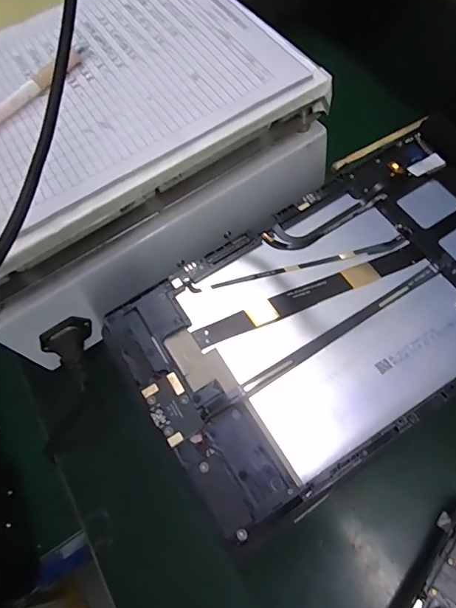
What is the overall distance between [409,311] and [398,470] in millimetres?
157

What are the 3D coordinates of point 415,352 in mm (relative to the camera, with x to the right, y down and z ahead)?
(102, 27, 219)

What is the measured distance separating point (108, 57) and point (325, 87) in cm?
17.0

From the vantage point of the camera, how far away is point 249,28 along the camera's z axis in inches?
13.34

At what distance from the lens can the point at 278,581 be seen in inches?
11.96

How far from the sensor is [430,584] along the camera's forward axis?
0.814ft

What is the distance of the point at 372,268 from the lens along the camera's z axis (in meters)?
0.247

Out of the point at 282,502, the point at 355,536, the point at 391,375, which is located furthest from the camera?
the point at 355,536

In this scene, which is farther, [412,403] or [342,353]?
[342,353]

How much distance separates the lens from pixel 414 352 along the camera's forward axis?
0.719 feet

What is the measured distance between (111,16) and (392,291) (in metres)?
0.315

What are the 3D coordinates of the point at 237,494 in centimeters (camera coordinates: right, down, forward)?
(0.5, 9.3, 19.9)

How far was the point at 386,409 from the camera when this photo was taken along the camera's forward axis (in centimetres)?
20.7

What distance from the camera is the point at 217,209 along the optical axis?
13.44 inches

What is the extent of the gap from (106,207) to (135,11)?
0.191 meters

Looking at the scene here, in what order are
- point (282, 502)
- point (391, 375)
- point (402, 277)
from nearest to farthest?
point (282, 502) → point (391, 375) → point (402, 277)

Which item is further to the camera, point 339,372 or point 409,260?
point 409,260

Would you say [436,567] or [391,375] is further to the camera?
[436,567]

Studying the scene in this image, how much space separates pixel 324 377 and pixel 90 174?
200 millimetres

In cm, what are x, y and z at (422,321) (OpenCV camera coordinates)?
(10.9, 1.0, 22.6)

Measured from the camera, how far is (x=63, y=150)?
30.2 cm

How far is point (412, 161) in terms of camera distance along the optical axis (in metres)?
0.275

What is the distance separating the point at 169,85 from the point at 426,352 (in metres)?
0.254
